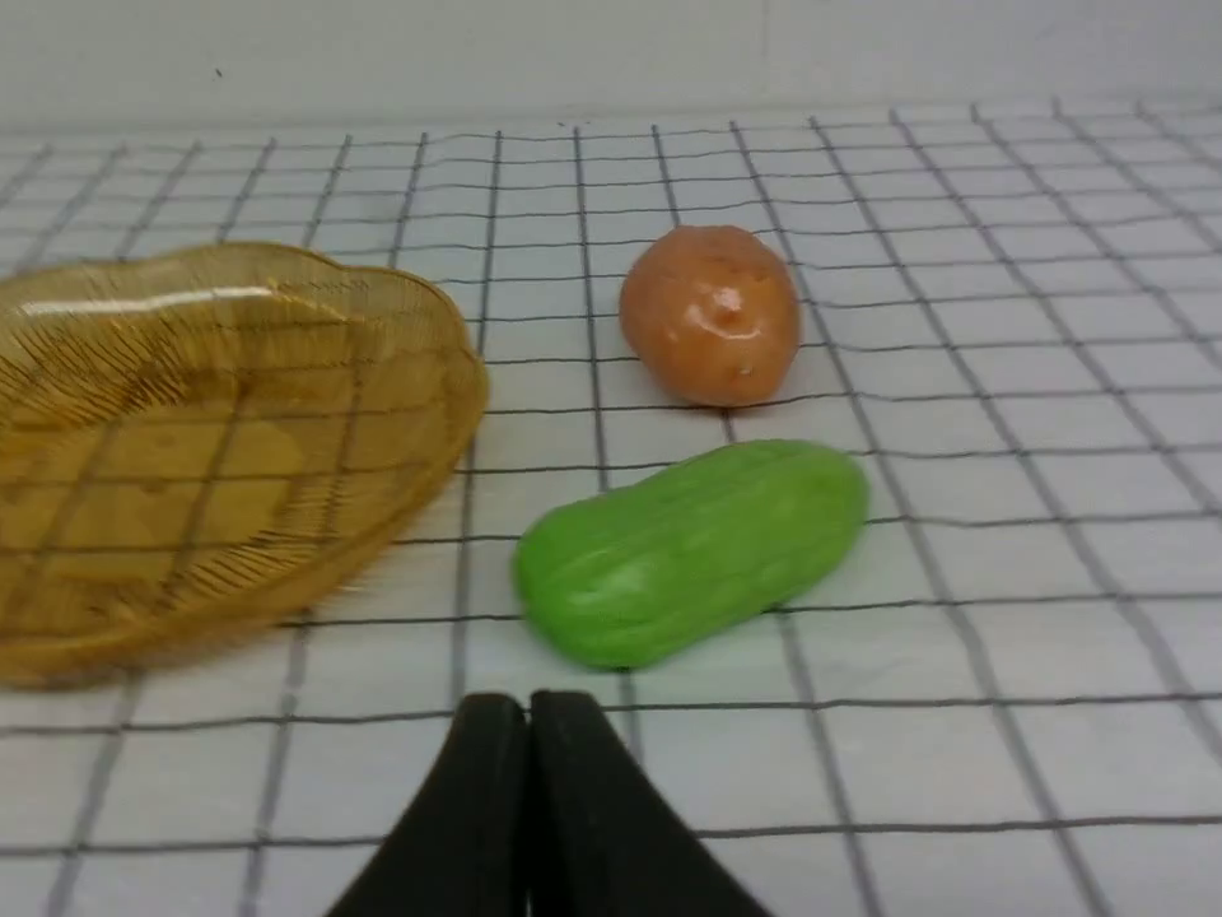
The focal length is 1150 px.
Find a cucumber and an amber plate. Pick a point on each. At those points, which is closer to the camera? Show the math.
Cucumber: at (665, 558), depth: about 31.9 cm
Amber plate: at (88, 473), depth: about 43.3 cm
Compare the depths: 31.9 < 43.3
Closer to the camera: cucumber
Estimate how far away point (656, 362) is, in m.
0.43
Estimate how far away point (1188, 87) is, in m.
0.71
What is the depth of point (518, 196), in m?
0.64
